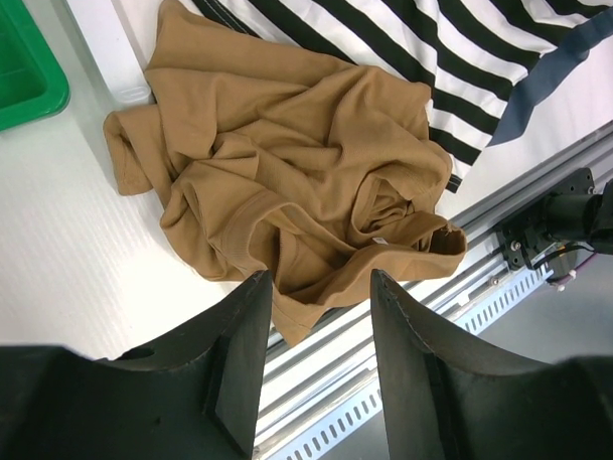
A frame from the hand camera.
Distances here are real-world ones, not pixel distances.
Between pixel x=196, y=159 and pixel x=604, y=372, how far is it? No need to be exact. Reply in plain English. Answer: Estimated: 12 inches.
Which one is farther, camera-wise: pixel x=129, y=2 or pixel x=562, y=276? Reply in plain English. Answer: That would be pixel x=562, y=276.
Depth of pixel x=362, y=30 from the viewer? No need to be exact. Reply in plain English. Answer: 14 inches, roughly.
Checking: how far is pixel x=362, y=30 from pixel x=597, y=129? No need to be exact. Reply in plain English. Answer: They're about 18 inches apart.
What's the camera's distance to pixel x=597, y=129? No need to be exact. Reply in plain English. Answer: Roughly 23 inches from the viewpoint.
which one is more distant pixel x=169, y=42 or pixel x=604, y=372
Reply in plain English. Answer: Pixel x=169, y=42 is further.
What's the 3D distance pixel x=129, y=2 to pixel x=169, y=42? No need to be exact. Reply in plain English. Answer: I'd say 2 inches.
